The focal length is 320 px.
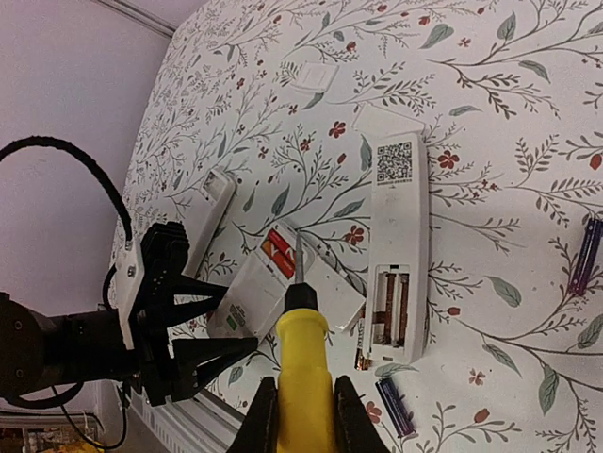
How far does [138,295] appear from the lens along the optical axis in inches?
7.41

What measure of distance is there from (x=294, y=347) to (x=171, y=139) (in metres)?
0.493

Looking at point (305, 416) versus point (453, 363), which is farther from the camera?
point (453, 363)

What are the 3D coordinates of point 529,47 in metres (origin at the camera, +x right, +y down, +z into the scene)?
(0.163, -0.127, 0.167)

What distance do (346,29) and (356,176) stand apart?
0.167m

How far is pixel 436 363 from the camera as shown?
0.179m

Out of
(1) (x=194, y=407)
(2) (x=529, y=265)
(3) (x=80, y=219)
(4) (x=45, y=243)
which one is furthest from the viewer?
(3) (x=80, y=219)

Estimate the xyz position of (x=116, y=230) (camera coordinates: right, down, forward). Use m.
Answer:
(-0.406, 0.013, 0.620)

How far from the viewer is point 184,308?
287 millimetres

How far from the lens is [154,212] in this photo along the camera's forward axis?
0.487m

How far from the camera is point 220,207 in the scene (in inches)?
13.48

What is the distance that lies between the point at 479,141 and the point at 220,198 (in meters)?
0.257

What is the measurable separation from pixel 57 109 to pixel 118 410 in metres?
0.651

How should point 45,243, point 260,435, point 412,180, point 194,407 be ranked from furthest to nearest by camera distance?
point 45,243 > point 194,407 > point 412,180 > point 260,435

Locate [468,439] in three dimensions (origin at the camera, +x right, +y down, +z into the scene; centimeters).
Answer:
(10.3, 13.3, 15.1)

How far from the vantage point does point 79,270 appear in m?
0.597

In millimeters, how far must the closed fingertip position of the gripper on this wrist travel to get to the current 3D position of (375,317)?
110

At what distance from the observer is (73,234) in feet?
1.934

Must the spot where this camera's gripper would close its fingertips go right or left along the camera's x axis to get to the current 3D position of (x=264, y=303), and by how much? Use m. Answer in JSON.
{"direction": "left", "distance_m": 0.032}

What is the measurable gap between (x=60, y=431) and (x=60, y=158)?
2.143ft

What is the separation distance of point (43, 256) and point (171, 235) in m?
0.595

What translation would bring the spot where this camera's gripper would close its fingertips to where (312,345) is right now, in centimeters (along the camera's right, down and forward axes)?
(0.2, -1.3, 0.6)

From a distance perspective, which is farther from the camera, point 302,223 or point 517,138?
point 302,223

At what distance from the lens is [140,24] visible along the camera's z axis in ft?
2.196

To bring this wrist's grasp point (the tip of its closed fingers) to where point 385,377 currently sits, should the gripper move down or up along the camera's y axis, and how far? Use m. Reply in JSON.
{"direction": "down", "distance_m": 0.052}

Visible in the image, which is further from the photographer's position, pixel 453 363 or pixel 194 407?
pixel 194 407

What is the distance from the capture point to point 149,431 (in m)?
0.392
